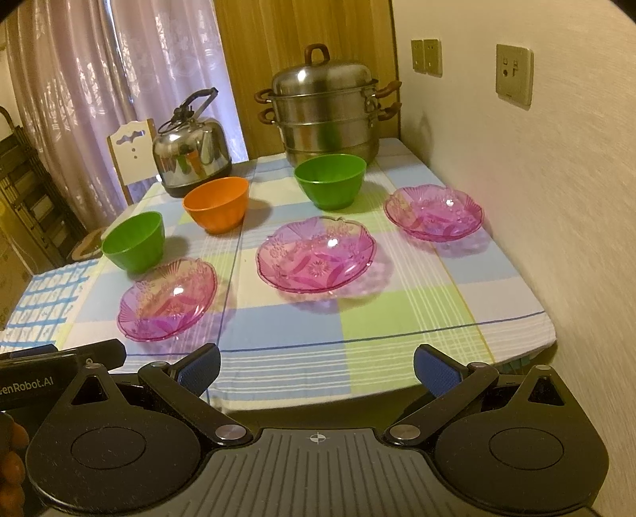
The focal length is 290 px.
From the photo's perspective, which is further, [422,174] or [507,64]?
[422,174]

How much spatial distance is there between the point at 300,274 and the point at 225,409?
0.234 metres

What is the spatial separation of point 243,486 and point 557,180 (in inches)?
16.75

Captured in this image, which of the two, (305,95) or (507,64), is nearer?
(507,64)

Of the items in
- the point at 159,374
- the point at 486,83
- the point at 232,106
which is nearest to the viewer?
the point at 159,374

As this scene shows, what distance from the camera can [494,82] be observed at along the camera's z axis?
0.334 m

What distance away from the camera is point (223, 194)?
2.127 ft

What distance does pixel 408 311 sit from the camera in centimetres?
38.0

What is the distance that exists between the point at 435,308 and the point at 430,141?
19.71 inches

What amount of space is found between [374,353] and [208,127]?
712 mm

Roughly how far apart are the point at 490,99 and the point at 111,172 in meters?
2.152

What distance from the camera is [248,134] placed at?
859 millimetres

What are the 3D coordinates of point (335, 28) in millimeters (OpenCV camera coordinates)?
(62, -713, 643)

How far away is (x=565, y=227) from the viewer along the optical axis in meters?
0.274

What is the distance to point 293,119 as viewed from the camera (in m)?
0.644

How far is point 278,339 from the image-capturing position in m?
0.379

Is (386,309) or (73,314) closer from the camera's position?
(386,309)

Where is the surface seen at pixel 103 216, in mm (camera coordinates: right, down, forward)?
(-1643, -449, 1870)

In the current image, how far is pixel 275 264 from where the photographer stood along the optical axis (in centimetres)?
46.9

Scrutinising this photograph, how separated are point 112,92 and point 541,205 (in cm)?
211.8

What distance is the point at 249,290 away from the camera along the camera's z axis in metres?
0.459

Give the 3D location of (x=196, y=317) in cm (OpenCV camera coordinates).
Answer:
(-16.4, 6.1, 39.0)

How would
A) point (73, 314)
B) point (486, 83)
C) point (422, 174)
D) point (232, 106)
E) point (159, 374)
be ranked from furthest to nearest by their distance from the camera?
point (232, 106) > point (422, 174) > point (73, 314) > point (486, 83) > point (159, 374)
